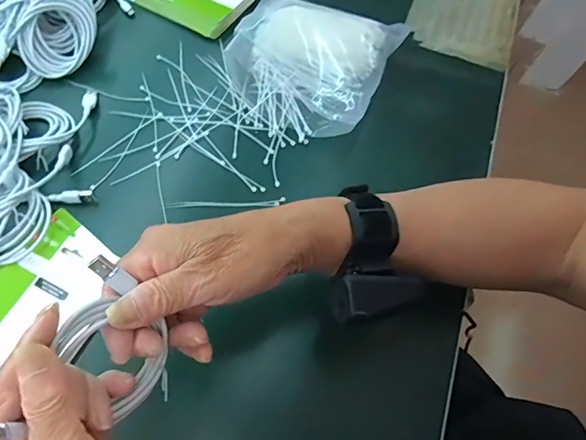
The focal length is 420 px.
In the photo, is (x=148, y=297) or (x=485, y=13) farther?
(x=485, y=13)

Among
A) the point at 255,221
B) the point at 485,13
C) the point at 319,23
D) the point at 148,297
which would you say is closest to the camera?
the point at 148,297

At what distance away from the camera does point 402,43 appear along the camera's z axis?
0.53m

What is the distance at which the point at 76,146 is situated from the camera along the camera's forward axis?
0.43 m

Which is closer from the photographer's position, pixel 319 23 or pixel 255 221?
pixel 255 221

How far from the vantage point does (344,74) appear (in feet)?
1.59

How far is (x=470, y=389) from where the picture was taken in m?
0.50

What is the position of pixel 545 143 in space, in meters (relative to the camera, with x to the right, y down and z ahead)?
(0.862, -0.267, 1.599)

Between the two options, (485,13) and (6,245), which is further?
(485,13)

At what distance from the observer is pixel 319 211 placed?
0.29 metres

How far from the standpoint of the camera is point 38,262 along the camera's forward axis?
36.0cm

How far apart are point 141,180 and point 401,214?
0.852 feet

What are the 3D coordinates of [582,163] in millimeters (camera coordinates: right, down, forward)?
(972, -192, 1586)

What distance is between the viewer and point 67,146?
0.41 metres

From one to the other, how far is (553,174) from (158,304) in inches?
68.57

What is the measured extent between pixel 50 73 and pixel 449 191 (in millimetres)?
439

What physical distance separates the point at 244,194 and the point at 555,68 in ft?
4.79

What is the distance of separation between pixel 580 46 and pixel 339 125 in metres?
1.37

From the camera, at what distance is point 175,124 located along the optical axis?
1.494 feet

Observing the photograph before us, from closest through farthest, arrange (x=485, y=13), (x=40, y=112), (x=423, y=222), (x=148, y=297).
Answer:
(x=148, y=297) < (x=423, y=222) < (x=40, y=112) < (x=485, y=13)

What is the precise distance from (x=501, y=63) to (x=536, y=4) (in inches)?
36.56

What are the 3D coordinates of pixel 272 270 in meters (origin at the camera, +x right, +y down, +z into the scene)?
(-0.014, 0.033, 0.276)

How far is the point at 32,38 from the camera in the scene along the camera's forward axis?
0.44m
